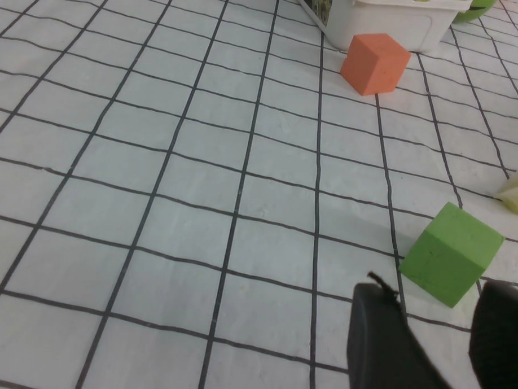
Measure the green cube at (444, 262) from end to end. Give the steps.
Real size ≈ 4.7 cm
Endpoints: (425, 290), (476, 218)
Size in the image = √((476 - 425)² + (290 - 218)²) = 88 px
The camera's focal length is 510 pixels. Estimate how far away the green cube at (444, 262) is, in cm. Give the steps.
Depth = focal length · real size / size in the image = 510 · 4.7 / 88 = 27.2 cm
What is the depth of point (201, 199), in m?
0.294
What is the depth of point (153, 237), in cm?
26.6
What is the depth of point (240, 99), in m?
0.376
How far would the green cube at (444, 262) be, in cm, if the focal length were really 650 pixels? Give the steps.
Depth = focal length · real size / size in the image = 650 · 4.7 / 88 = 34.7 cm
